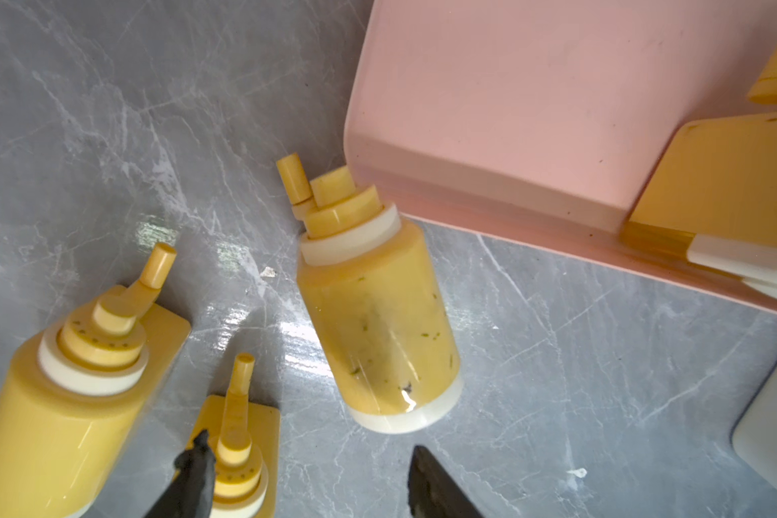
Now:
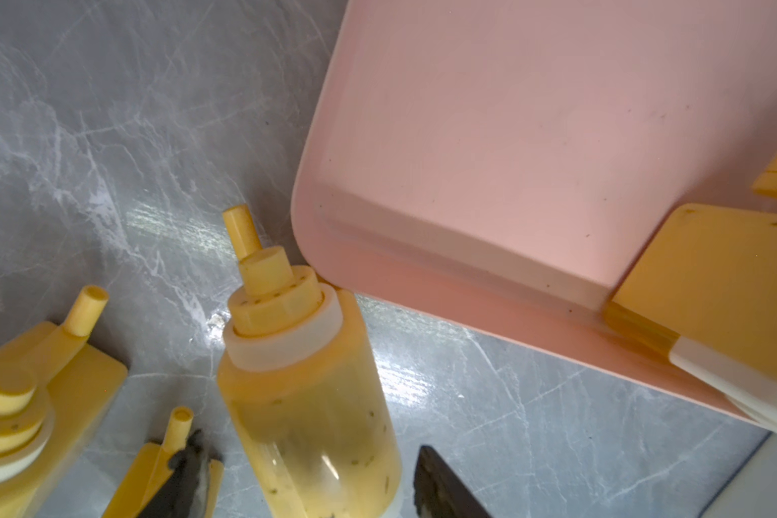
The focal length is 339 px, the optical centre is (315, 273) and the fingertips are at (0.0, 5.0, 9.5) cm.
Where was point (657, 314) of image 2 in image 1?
[673, 222]
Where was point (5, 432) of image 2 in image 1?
[119, 349]
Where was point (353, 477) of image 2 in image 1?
[424, 349]
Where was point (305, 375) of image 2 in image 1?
[380, 259]
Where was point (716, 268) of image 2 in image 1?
[723, 169]
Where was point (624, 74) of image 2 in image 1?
[621, 8]
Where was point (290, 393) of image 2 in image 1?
[369, 273]
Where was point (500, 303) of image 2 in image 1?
[527, 228]
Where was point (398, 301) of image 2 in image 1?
[436, 220]
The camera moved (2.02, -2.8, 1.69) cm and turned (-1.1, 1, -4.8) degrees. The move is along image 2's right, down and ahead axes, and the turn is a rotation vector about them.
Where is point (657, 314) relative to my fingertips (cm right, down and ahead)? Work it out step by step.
Same point in image 1: (673, 222)
Lens distortion: small, but non-square pixels can throw off triangulation
Depth ≈ 14.6 cm
Right of the camera = (x − centre x) × depth ÷ focal length = (657 − 315) × 14.6 ÷ 339 = 14.7 cm
Down from the camera = (y − centre y) × depth ÷ focal length = (314 − 273) × 14.6 ÷ 339 = 1.8 cm
Offset = (right, down, depth) − fingertips = (14.7, 1.8, 14.6) − (0.0, 5.0, 9.5) = (14.7, -3.2, 5.1) cm
Between the fingers? no
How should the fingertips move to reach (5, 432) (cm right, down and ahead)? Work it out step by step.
Same point in image 1: (119, 349)
Lens distortion: small
Without the rotation = (119, 349) rotated by (1.1, -1, 4.8) degrees = (106, 326)
Disparity in y = 326 − 432 = -106 px
Pixels from centre = 326 − 273 = 53 px
Depth = (focal length × move down − pixels from centre × move ahead) ÷ disparity = (339 × (-2.8) − 53 × 1.69) ÷ (-106) = (-949.2 − 89.57) ÷ (-106) = -1038.77 ÷ (-106) = 9.8 cm
Right of the camera ≈ -9.0 cm
Down from the camera ≈ 4.3 cm
Offset = (right, down, depth) − fingertips = (-9.0, 4.3, 9.8) − (0.0, 5.0, 9.5) = (-9.0, -0.7, 0.3) cm
Between the fingers? no
